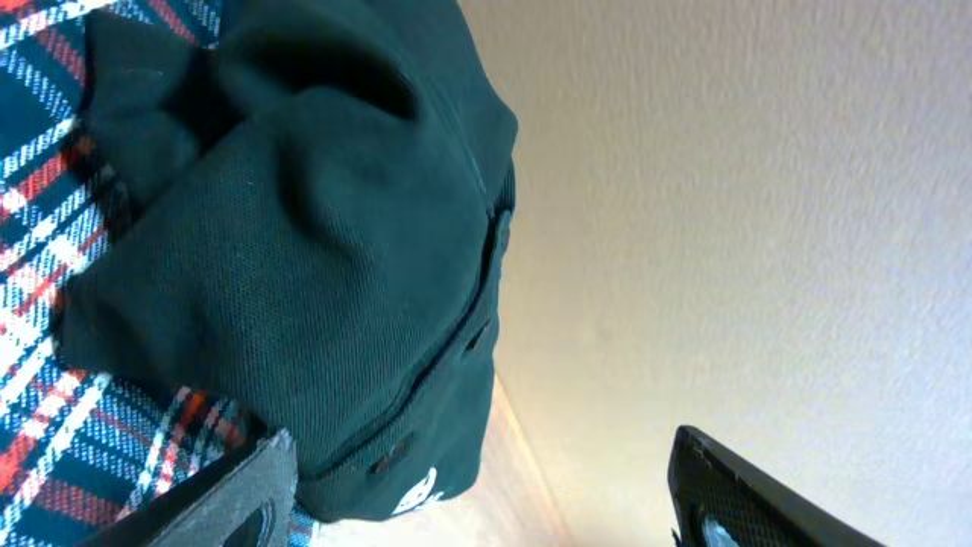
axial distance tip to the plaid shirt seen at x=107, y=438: 2.8 centimeters
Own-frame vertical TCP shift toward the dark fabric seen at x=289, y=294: up
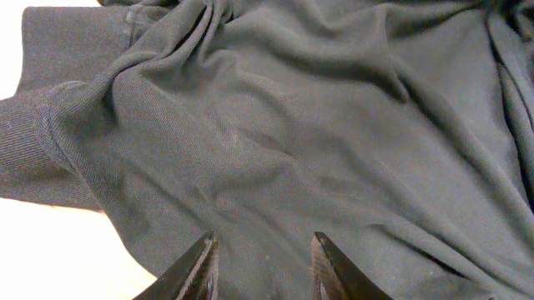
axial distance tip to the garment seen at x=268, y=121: 12.7 centimeters
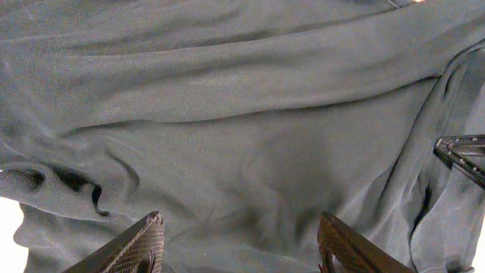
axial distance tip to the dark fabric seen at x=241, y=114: 16.2 centimeters
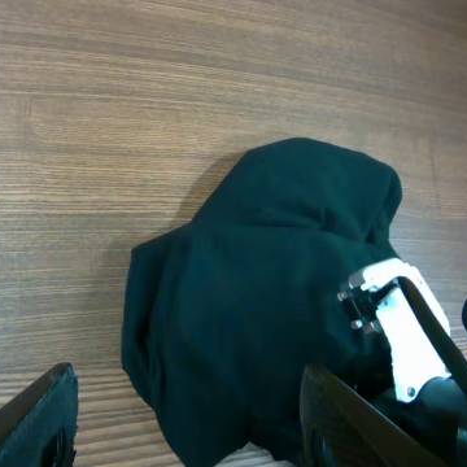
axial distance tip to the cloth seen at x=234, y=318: 18.2 centimeters
